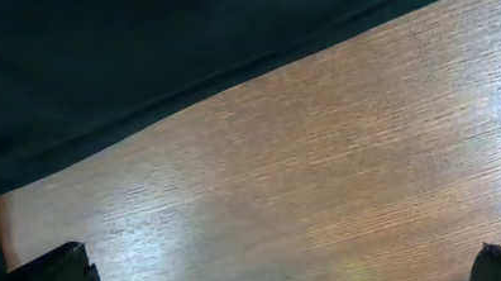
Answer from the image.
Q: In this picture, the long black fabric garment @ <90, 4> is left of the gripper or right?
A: Left.
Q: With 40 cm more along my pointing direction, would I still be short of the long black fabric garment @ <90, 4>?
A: No.
